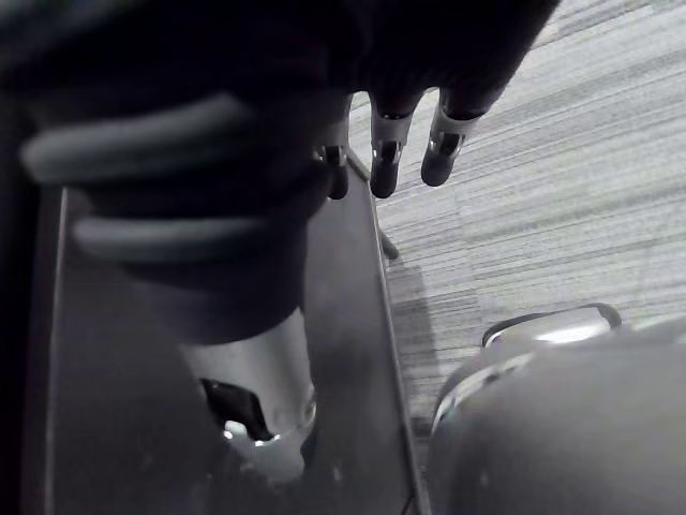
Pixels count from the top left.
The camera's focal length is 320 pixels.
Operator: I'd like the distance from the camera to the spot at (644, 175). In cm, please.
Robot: It's about 53.4 centimeters away.
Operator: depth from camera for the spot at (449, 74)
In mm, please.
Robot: Somewhere near 70 millimeters.
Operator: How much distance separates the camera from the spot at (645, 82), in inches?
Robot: Roughly 21.6 inches from the viewpoint.
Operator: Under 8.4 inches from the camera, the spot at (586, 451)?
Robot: Yes
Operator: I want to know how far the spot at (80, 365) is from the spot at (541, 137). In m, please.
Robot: approx 0.739 meters
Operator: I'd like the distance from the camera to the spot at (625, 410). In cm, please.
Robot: Approximately 15.8 centimeters.
